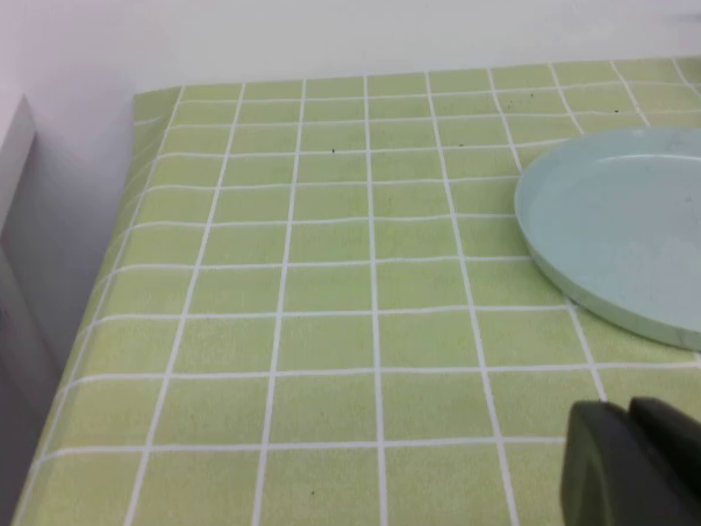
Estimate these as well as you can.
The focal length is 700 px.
Query: Tell me the distance from the camera to the plate @ (631, 236).
Options: 412 millimeters | 4297 millimeters | 900 millimeters | 1967 millimeters
Result: 412 millimeters
Query: How distant is the plate @ (631, 236) from the surface at (348, 217)?
Options: 504 millimeters | 94 millimeters | 288 millimeters | 165 millimeters
Result: 165 millimeters
Query: Now determine: the surface at (632, 307) or the surface at (348, 217), which is farther from the camera?
Options: the surface at (348, 217) | the surface at (632, 307)
Result: the surface at (348, 217)
Query: Is the separation between the surface at (80, 393) and the camera under 700 millimeters?
Options: Yes | No
Result: Yes
Query: In this picture, how far from the camera is the surface at (119, 334)?
Options: 153 millimeters | 524 millimeters | 348 millimeters | 231 millimeters
Result: 348 millimeters
Query: More than 600 millimeters between the camera and the surface at (192, 326)?
Options: No | Yes
Result: No
Query: Which one is closer to the lens, the surface at (101, 102) or the surface at (624, 343), in this image?
Options: the surface at (101, 102) | the surface at (624, 343)
Result: the surface at (624, 343)
